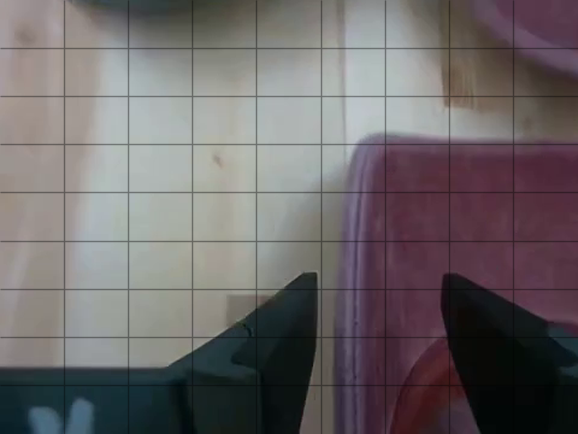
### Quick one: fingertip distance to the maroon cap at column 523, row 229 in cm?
7.5

